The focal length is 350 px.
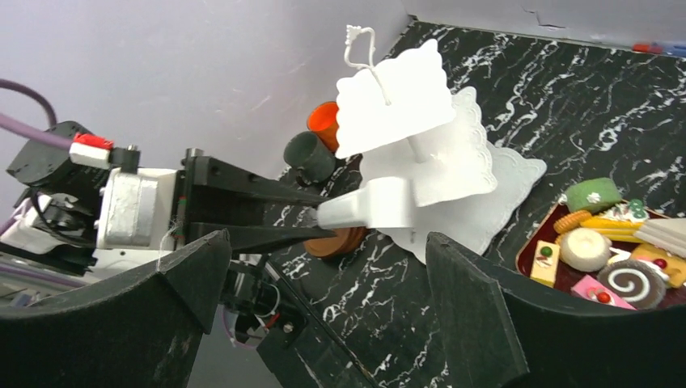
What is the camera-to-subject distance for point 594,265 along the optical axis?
44.4 cm

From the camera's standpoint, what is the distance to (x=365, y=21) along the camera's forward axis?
910 mm

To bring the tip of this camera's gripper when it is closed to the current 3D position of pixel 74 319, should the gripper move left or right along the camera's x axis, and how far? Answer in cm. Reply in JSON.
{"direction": "left", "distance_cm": 4.1}

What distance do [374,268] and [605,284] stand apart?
337 mm

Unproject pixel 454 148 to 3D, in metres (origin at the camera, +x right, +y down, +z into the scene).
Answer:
(0.161, -0.072, 0.511)

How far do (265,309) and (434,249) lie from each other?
58.5cm

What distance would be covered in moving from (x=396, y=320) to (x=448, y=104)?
0.353 m

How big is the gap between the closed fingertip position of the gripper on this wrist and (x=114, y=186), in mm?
134

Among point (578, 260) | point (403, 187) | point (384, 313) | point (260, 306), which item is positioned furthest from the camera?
point (260, 306)

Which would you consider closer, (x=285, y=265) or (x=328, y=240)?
(x=328, y=240)

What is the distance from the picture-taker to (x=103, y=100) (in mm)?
640

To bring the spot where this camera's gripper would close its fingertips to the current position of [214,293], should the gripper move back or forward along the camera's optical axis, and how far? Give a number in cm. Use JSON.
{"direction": "back", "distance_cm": 1.8}

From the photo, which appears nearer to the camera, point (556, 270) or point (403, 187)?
point (403, 187)

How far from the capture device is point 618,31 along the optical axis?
616 mm

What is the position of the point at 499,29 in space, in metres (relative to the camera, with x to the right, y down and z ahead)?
(0.348, -0.376, 0.777)

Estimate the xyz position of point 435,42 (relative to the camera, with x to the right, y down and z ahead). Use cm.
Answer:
(11.7, -19.8, 44.4)

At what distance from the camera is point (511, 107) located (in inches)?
26.02

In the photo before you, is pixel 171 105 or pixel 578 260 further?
pixel 171 105

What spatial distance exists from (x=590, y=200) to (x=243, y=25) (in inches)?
27.82

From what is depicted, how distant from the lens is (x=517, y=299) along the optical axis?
7.4cm

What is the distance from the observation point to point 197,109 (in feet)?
2.462

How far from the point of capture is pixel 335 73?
92.3cm

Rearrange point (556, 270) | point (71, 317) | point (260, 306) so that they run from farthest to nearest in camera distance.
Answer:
1. point (260, 306)
2. point (556, 270)
3. point (71, 317)

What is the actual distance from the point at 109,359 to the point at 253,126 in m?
0.820

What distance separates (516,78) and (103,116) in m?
0.797

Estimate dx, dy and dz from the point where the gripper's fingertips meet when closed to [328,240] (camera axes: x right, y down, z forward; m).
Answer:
(-0.020, 0.064, 0.522)

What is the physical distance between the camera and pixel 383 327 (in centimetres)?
57.2
